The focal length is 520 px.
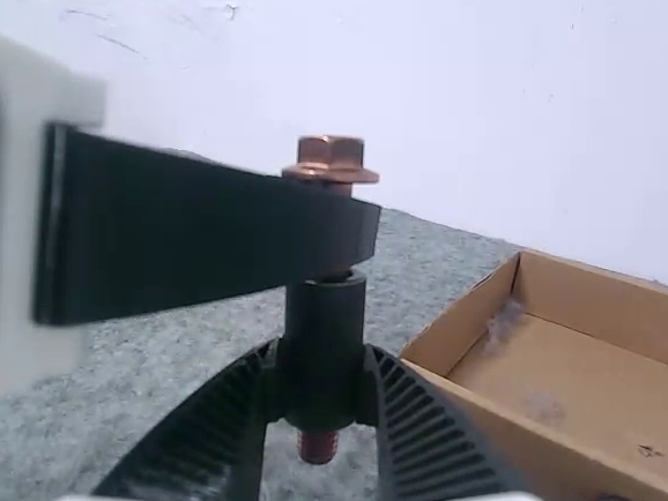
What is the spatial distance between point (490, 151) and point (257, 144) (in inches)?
10.97

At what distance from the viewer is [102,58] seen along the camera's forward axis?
2.383 ft

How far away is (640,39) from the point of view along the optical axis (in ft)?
1.195

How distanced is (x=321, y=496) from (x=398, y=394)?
126 mm

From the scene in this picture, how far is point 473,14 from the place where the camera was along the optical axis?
0.426 metres

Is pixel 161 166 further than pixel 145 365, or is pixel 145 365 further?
pixel 145 365

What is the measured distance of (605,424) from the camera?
0.254 meters

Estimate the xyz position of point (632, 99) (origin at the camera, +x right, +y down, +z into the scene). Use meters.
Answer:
(0.223, -0.113, 0.379)

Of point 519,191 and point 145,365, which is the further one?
point 519,191

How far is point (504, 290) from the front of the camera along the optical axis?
0.339 m

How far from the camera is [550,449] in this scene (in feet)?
0.623

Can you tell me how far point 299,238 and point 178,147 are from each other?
644 millimetres

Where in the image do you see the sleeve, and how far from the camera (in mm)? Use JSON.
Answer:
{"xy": [325, 330], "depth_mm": 112}

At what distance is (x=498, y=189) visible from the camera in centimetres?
45.8

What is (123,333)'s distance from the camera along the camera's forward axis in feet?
0.990

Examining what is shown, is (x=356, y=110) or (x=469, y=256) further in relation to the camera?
(x=356, y=110)

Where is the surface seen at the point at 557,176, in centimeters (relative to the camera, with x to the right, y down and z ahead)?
(18.6, -6.2, 42.6)

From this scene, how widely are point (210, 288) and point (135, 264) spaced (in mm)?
13
